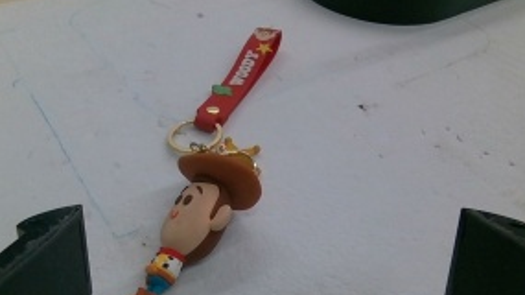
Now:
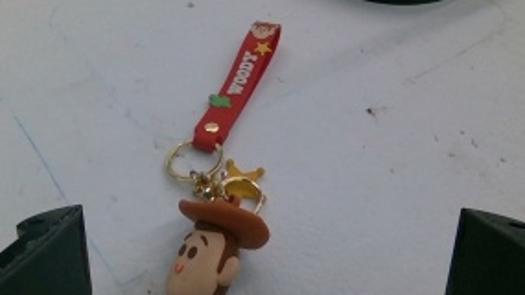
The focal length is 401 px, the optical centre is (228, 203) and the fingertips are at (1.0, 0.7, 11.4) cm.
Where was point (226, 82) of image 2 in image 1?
[229, 75]
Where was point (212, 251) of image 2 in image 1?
[207, 199]
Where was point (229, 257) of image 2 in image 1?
[222, 205]
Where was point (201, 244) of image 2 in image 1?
[197, 192]
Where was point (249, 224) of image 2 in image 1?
[243, 177]
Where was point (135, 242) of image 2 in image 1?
[134, 202]
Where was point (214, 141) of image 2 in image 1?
[215, 121]
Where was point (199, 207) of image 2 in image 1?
[197, 158]
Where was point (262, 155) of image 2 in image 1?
[259, 137]
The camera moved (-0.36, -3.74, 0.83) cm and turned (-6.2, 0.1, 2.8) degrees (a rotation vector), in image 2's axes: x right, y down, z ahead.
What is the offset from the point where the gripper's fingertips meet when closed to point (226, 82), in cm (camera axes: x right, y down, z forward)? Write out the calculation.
Same point in image 1: (229, 75)
Lens distortion: small
Without the rotation = (229, 75) rotated by (6.2, -0.1, -2.8) degrees = (221, 25)
Disparity in y = 25 − 82 = -57 px
Pixels from centre = 25 − 203 = -178 px
Depth = (focal length × move down − pixels from centre × move ahead) / disparity = (401 × (-3.74) − (-178) × 0.83) / (-57) = (-1499.74 − (-147.74)) / (-57) = -1352 / (-57) = 23.7 cm
Right of the camera = (x − centre x) × depth / focal length = (226 − 228) × 23.7 / 401 = -0.1 cm
Down from the camera = (y − centre y) × depth / focal length = (82 − 203) × 23.7 / 401 = -7.2 cm
Offset = (right, down, depth) − fingertips = (-0.1, -7.2, 23.7) − (1.0, 0.7, 11.4) = (-1.1, -7.9, 12.3) cm
Between the fingers? no
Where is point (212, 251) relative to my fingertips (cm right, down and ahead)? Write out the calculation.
Same point in image 1: (207, 199)
Lens distortion: small
Without the rotation = (207, 199) rotated by (6.2, -0.1, -2.8) degrees = (205, 156)
Disparity in y = 156 − 251 = -95 px
Pixels from centre = 156 − 203 = -47 px
Depth = (focal length × move down − pixels from centre × move ahead) / disparity = (401 × (-3.74) − (-47) × 0.83) / (-95) = (-1499.74 − (-39.01)) / (-95) = -1460.73 / (-95) = 15.4 cm
Right of the camera = (x − centre x) × depth / focal length = (212 − 228) × 15.4 / 401 = -0.6 cm
Down from the camera = (y − centre y) × depth / focal length = (251 − 203) × 15.4 / 401 = 1.8 cm
Offset = (right, down, depth) − fingertips = (-0.6, 1.8, 15.4) − (1.0, 0.7, 11.4) = (-1.6, 1.1, 4.0) cm
Between the fingers? no
